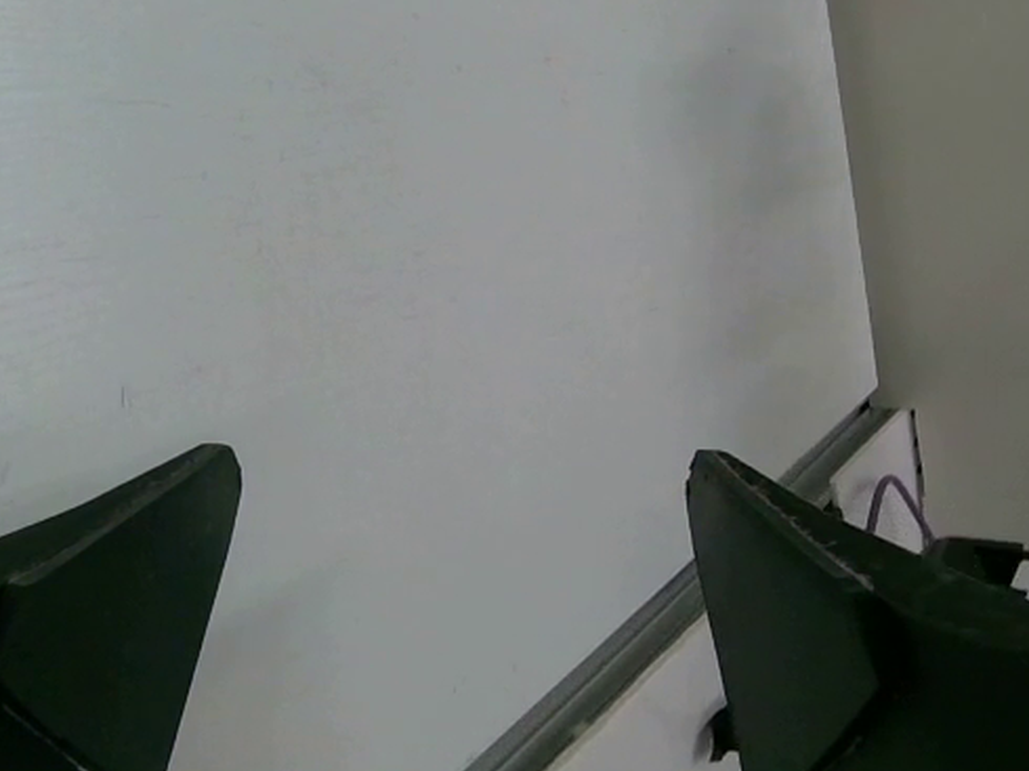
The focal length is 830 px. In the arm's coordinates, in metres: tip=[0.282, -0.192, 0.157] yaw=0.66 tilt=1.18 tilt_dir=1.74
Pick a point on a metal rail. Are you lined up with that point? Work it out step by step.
Metal rail: pixel (610, 660)
Spot straight below the gripper: (107, 449)
Offset right in the picture ≈ 0.269 m
Offset up in the picture ≈ -0.117 m
Picture right, in the arm's axes = (cos(yaw), sin(yaw)) = (cos(0.66), sin(0.66)) = (0.790, 0.613)
Picture up, in the arm's axes = (-sin(yaw), cos(yaw)) = (-0.613, 0.790)
Move = offset right × picture right + offset up × picture up = 0.269 × (0.790, 0.613) + (-0.117) × (-0.613, 0.790) = (0.284, 0.072) m
Target = tip + move = (0.282, -0.192) + (0.284, 0.072) = (0.566, -0.120) m
Length of the move = √(0.284² + 0.072²) = 0.293 m
Lined up (within 0.02 m)? 0.293 ≥ 0.02, so no
